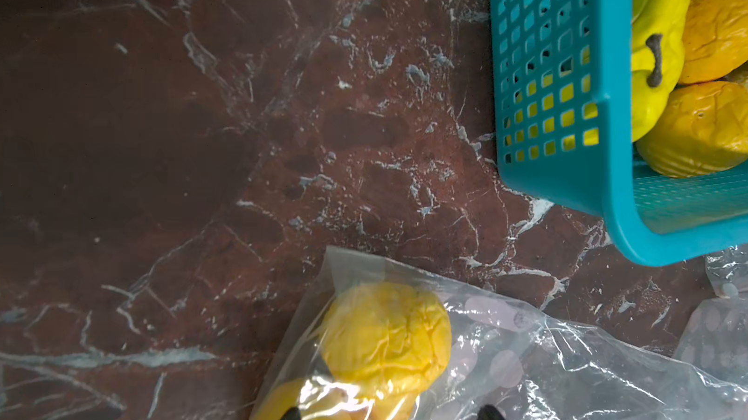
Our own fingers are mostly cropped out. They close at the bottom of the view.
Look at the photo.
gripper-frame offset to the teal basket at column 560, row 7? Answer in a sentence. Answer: It's 7.7 cm to the right, 11.3 cm up and 10.8 cm forward.
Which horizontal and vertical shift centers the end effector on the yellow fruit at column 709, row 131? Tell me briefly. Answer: I'd say 23.1 cm to the right and 5.2 cm up.
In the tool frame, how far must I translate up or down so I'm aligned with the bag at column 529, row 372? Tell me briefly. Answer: Shift 11.6 cm down.
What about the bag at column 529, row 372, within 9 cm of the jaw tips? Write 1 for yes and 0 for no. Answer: 0
